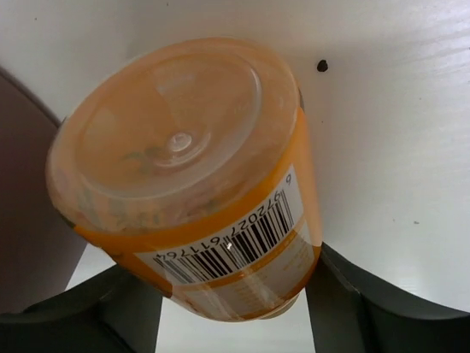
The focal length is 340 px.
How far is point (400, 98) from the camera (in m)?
0.108
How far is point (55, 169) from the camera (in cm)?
8.5
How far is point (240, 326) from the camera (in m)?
0.275
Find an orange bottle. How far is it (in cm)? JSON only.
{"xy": [180, 167], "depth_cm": 7.6}
